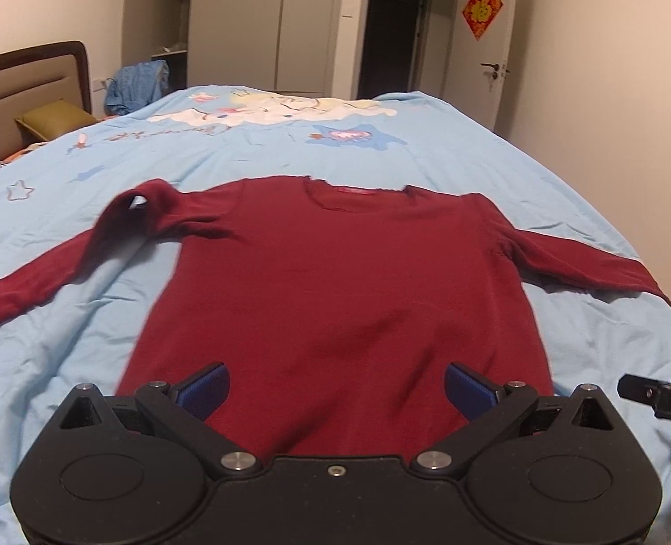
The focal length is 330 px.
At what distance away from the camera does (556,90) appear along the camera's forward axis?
1.702m

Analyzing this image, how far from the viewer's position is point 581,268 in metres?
0.398

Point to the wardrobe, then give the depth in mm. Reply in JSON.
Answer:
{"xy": [244, 30], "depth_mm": 2311}

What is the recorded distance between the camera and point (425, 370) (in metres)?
0.252

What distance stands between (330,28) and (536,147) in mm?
1966

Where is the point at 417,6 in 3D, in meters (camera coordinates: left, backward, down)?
(-1.065, -3.355, -3.589)

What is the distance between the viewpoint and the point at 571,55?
4.782 ft

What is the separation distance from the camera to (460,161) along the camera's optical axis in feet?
2.540

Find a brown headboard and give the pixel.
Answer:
[30,79]

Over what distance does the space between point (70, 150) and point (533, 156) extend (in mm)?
2689

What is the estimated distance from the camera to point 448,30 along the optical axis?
127.69 inches

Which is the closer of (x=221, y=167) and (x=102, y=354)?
(x=102, y=354)

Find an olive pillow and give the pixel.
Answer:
(54, 119)

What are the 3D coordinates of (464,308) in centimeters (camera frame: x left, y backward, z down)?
(-12.7, -31.1, 3.5)

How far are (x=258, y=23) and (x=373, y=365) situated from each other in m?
3.114

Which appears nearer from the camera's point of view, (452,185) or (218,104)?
(452,185)

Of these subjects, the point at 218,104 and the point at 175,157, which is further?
the point at 218,104

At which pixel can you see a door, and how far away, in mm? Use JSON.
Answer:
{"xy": [481, 52], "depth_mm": 2009}

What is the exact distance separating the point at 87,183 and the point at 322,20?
269.1 cm

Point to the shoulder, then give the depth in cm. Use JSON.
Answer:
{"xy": [141, 209], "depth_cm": 36.6}

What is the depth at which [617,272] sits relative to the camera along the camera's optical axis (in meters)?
0.407

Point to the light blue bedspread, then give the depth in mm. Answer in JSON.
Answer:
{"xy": [266, 155], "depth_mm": 707}

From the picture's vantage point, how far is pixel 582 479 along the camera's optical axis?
43mm
